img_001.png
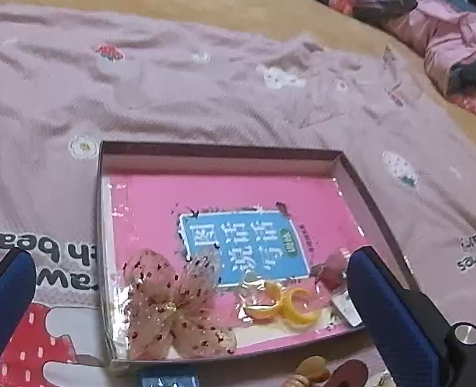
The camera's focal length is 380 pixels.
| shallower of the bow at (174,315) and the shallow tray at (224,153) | The bow. |
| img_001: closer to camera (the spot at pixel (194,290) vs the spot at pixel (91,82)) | The spot at pixel (194,290). |
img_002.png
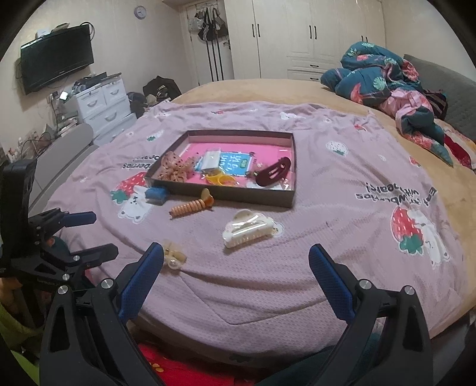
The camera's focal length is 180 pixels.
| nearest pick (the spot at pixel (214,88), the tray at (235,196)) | The tray at (235,196). |
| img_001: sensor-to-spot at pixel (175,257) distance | 34.6cm. |
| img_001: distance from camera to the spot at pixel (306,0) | 113.1cm. |
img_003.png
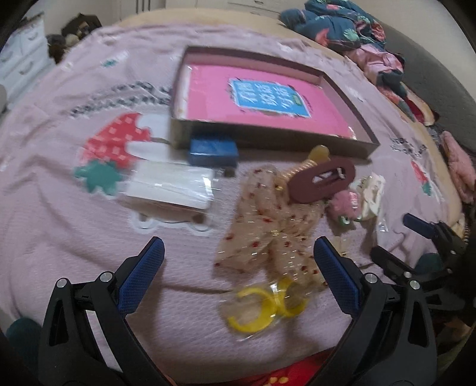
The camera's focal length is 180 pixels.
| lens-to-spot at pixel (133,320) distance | 9.3cm. |
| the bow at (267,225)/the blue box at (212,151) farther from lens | The blue box. |
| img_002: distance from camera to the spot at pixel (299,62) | 196.3cm. |
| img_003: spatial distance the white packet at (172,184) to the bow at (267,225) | 7.9cm. |
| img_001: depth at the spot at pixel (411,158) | 57.1cm. |
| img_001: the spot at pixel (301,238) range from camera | 40.9cm. |
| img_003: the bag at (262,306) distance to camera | 11.7cm. |
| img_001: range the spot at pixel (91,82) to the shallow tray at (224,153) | 20.7cm. |
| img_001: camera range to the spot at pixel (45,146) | 37.2cm. |
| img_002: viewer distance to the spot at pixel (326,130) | 49.9cm. |
